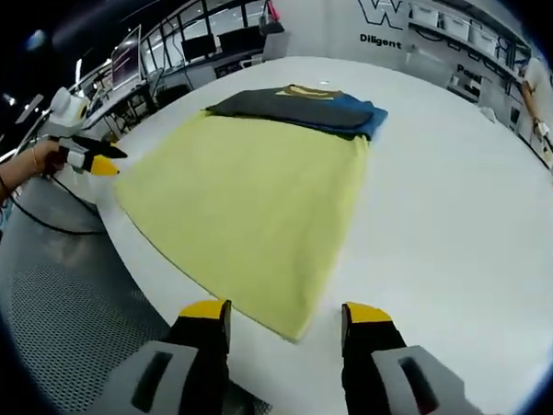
1. Let me know the depth of pixel <292, 265>.
Around 14.3 cm
2. Distance of pixel <213, 128> from the lens?
Around 31.1 cm
3. As seen in the photo, which lies farther from the camera: pixel <253, 341> or pixel <270, 103>?
Pixel <270, 103>
4. Has pixel <353, 234> got more than 30 cm of space between it and the camera? (Y/N)
N
5. What's the as-the-crow-flies distance from pixel <270, 103> to pixel <253, 341>?
Around 37.3 cm
6. Give me the range from the camera to pixel <323, 209>.
Around 17.2 cm
7. What distance separates pixel <323, 209> from pixel <353, 234>?
Around 3.6 cm
8. From where this photo was taken, how far away is pixel <333, 319>?
Around 11.4 cm
